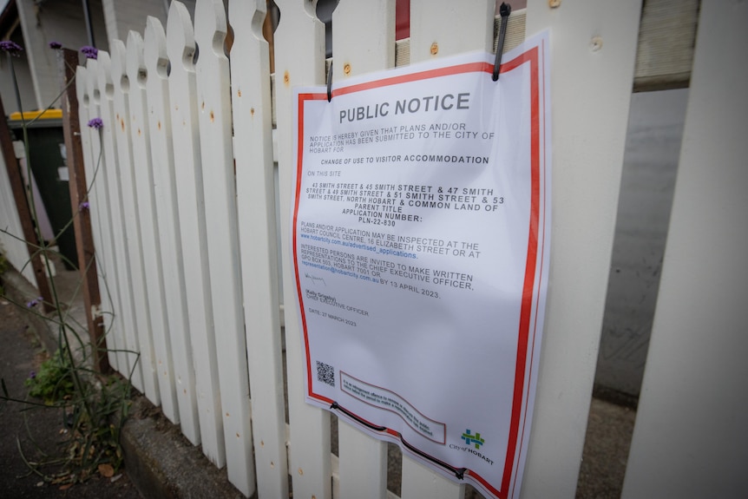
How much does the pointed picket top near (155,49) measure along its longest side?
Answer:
115 mm
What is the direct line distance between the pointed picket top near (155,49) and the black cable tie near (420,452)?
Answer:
817 mm
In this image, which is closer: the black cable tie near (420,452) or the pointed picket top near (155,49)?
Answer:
the black cable tie
